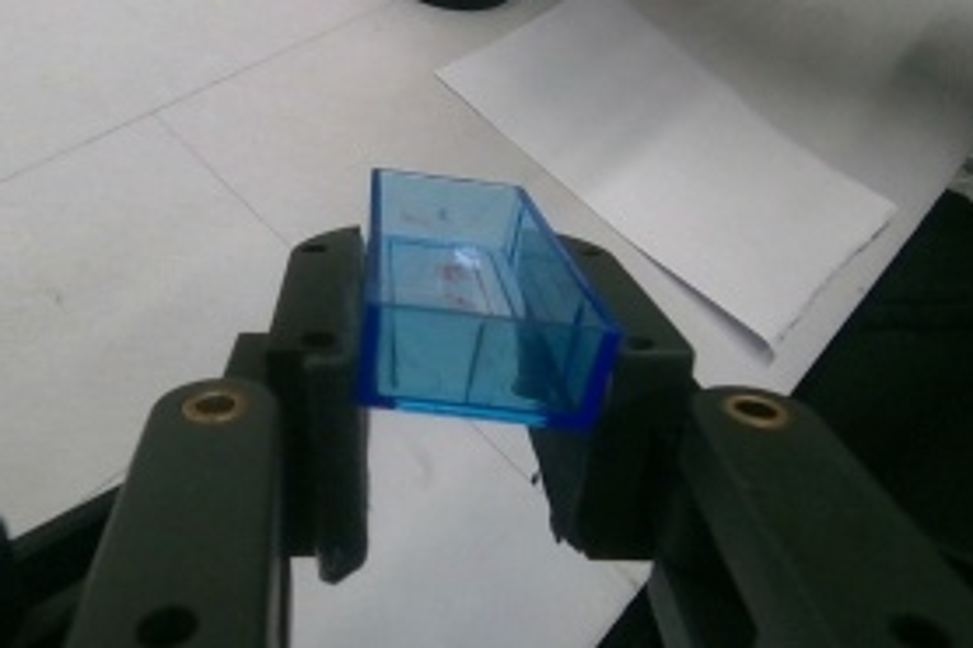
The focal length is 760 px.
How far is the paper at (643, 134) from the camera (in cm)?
28.2
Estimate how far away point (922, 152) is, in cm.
31.6
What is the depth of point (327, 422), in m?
0.087
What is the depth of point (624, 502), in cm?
9.4
